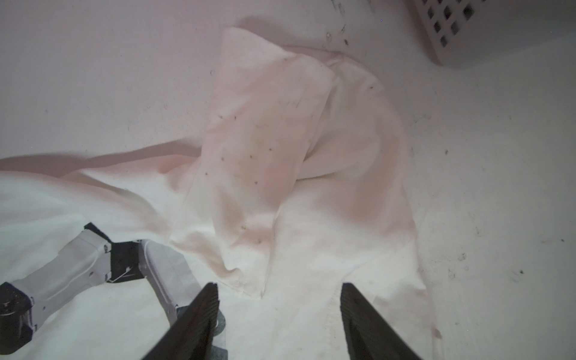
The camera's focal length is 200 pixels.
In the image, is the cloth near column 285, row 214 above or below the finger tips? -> above
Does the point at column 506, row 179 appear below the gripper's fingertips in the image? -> no
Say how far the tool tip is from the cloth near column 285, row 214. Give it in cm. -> 7.3 cm
